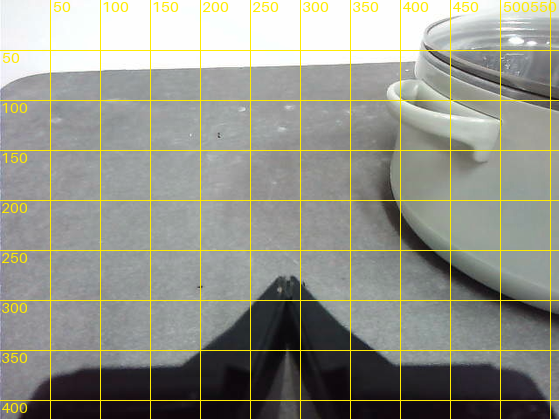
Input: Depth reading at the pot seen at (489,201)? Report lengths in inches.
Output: 8.9 inches
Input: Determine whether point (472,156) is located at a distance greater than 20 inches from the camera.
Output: No
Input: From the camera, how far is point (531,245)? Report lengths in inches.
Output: 8.5 inches
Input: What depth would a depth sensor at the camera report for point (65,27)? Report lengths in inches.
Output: 25.7 inches
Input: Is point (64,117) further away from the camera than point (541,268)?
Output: Yes
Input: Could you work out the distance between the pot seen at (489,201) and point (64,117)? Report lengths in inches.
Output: 20.2 inches
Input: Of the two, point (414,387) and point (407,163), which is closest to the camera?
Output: Point (414,387)
